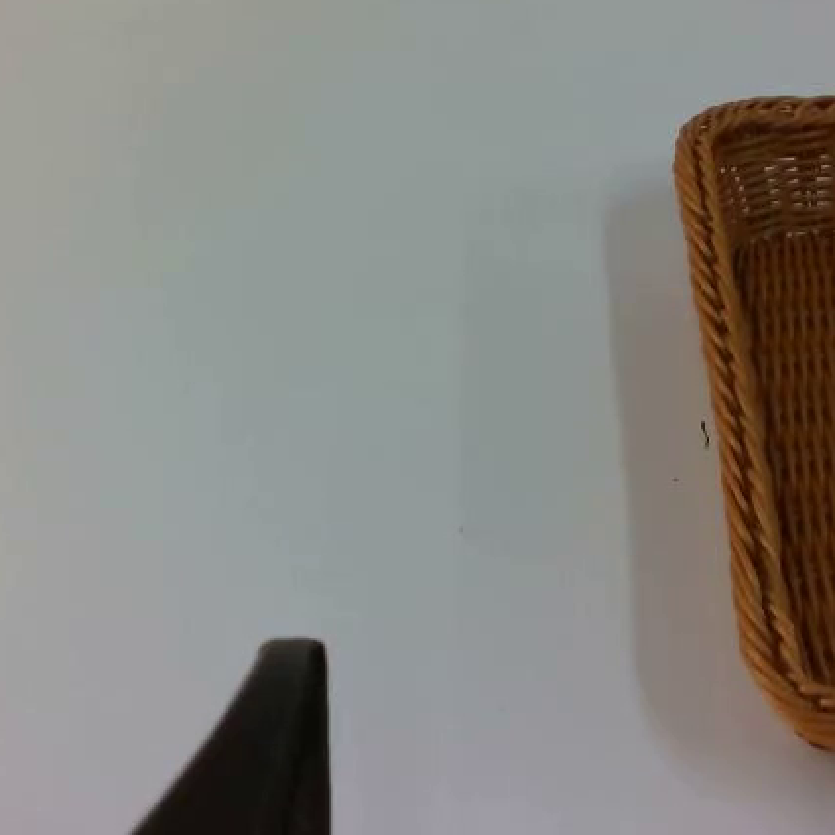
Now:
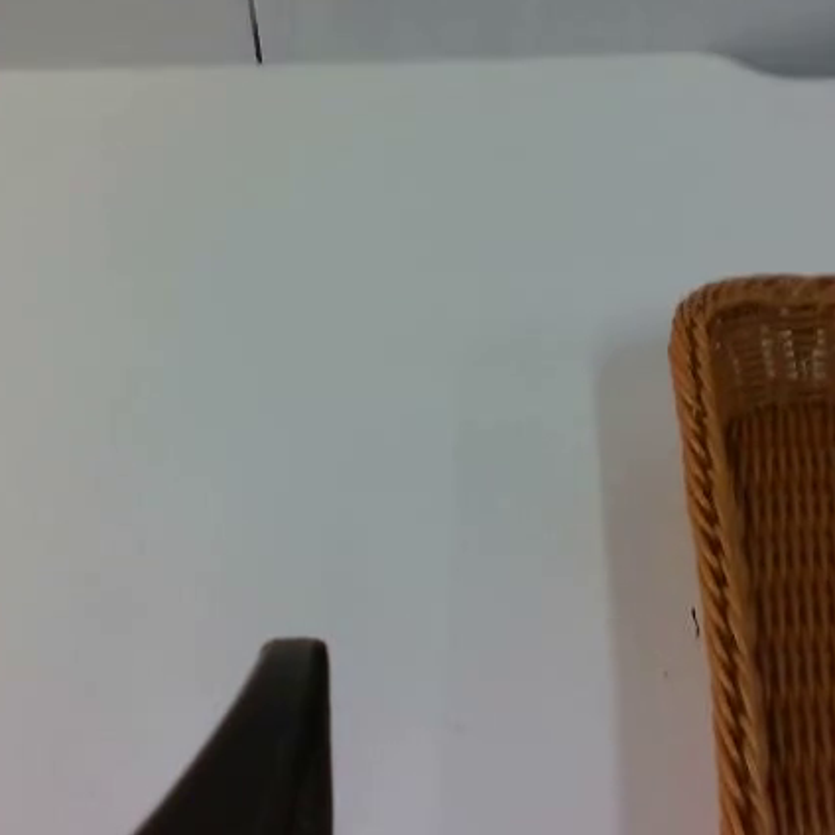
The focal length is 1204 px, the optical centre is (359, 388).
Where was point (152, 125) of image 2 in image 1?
[162, 16]
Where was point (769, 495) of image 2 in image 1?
[776, 312]
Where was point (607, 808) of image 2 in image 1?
[619, 592]
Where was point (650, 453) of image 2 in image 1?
[657, 285]
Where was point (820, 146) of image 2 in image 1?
[820, 19]
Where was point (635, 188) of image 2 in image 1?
[638, 58]
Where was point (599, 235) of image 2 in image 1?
[604, 99]
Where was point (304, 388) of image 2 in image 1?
[313, 237]
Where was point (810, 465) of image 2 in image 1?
[817, 286]
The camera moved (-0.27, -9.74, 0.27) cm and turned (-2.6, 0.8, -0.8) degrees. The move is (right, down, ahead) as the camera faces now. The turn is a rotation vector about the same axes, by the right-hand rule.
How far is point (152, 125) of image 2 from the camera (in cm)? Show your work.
In image 1: (162, 16)
Lens distortion: small
With the camera's turn undone = (162, 16) rotated by (2.6, -0.8, 0.8) degrees = (147, -49)
Parallax in y = -49 - 125 = -174 px
Pixels from centre = -49 - 388 = -437 px
Depth = (focal length · move down - pixels from centre · move ahead) / parallax = (1204 · (-9.74) - (-437) · 0.27) / (-174) = (-11726.96 - (-117.99)) / (-174) = -11608.97 / (-174) = 66.7 cm
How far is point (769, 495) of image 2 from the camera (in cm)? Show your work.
In image 1: (776, 312)
Lens distortion: small
With the camera's turn undone = (776, 312) rotated by (2.6, -0.8, 0.8) degrees = (760, 263)
Parallax in y = 263 - 495 = -232 px
Pixels from centre = 263 - 388 = -125 px
Depth = (focal length · move down - pixels from centre · move ahead) / parallax = (1204 · (-9.74) - (-125) · 0.27) / (-232) = (-11726.96 - (-33.75)) / (-232) = -11693.21 / (-232) = 50.4 cm
